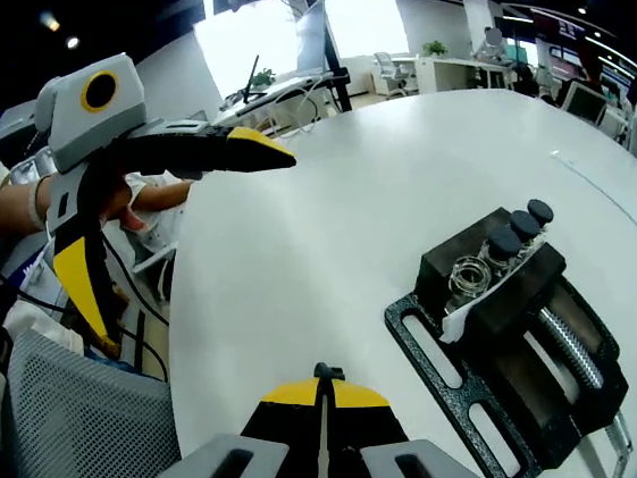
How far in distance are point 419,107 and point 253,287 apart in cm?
54.1

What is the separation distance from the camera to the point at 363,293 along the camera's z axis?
0.169m

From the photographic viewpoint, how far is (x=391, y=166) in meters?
0.290

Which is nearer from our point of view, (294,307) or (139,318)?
(294,307)

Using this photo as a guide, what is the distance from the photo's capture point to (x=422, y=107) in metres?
0.473

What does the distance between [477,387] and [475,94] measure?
811mm

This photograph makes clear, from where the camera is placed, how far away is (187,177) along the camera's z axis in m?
0.174

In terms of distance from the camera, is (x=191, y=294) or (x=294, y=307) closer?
(x=294, y=307)

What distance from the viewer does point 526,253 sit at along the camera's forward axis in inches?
3.86

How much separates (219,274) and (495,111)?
0.644m

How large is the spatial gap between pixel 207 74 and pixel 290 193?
154.29 inches

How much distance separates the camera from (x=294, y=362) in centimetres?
14.4

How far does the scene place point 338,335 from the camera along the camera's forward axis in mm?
150

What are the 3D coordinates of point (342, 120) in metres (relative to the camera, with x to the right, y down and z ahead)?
(0.053, -0.271, 0.501)

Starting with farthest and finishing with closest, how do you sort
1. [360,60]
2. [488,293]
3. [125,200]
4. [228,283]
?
1. [360,60]
2. [228,283]
3. [125,200]
4. [488,293]

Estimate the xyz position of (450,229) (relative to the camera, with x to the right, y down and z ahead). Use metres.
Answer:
(0.114, -0.010, 0.188)

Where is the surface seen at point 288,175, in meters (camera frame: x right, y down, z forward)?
(-0.044, -0.096, 0.351)

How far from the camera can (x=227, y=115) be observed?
71.39 inches

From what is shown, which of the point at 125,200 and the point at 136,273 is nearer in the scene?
the point at 125,200

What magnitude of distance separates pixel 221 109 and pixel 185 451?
12.243ft

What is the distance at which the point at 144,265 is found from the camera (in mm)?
715

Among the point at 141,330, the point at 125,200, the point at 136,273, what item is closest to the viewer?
the point at 125,200

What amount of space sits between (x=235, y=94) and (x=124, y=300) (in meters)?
3.078
